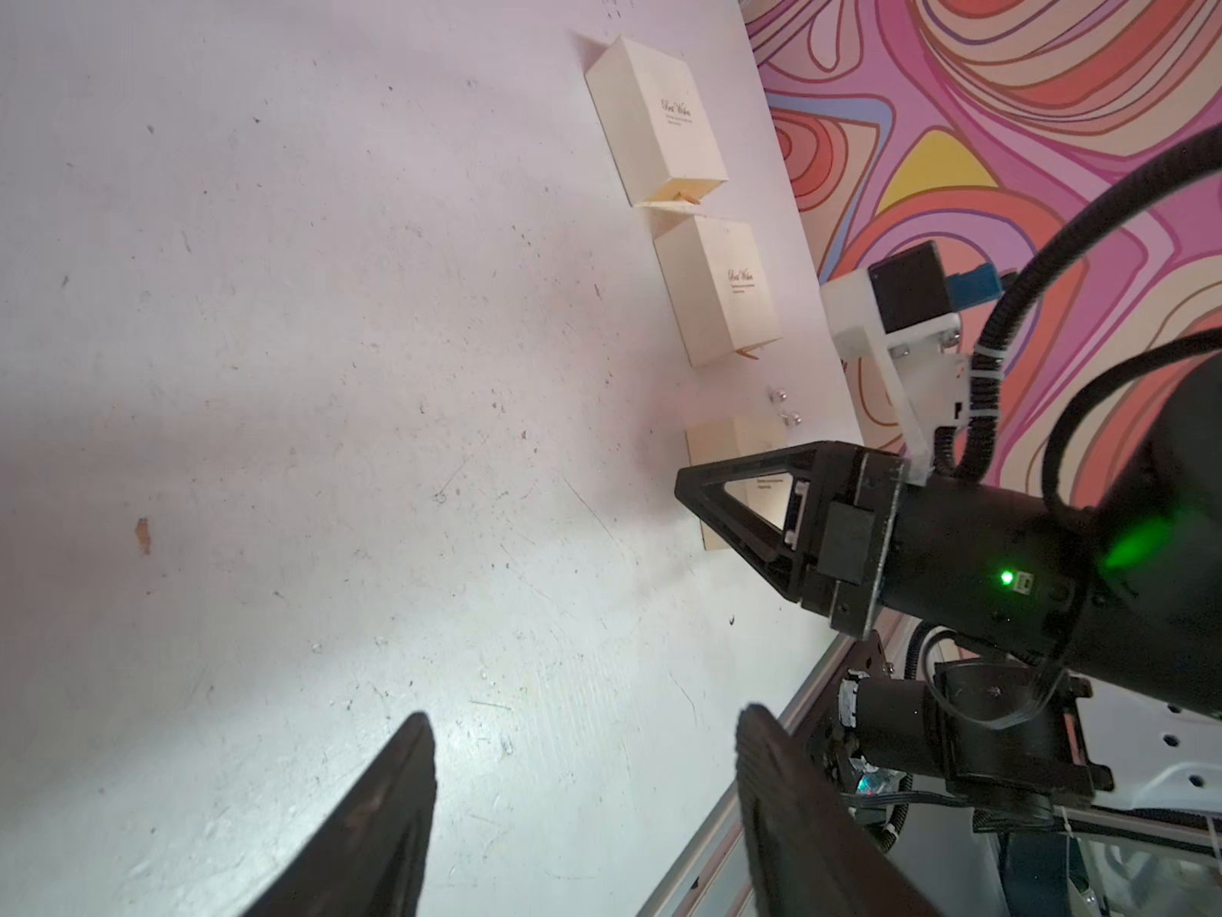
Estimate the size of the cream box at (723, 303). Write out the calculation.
Real size ~ 9.2 cm
Opposite edges: (696, 215), (738, 352)
Size in the image = sqrt((738 - 696)**2 + (352 - 215)**2) = 143 px
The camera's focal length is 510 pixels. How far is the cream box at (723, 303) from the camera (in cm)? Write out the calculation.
Depth = focal length * real size / size in the image = 510 * 9.2 / 143 = 32.8 cm
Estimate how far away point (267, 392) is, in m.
0.177
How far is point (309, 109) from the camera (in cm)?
20.8
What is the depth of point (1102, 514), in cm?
17.1
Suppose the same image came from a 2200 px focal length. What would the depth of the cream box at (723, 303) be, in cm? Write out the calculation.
Depth = focal length * real size / size in the image = 2200 * 9.2 / 143 = 141.5 cm
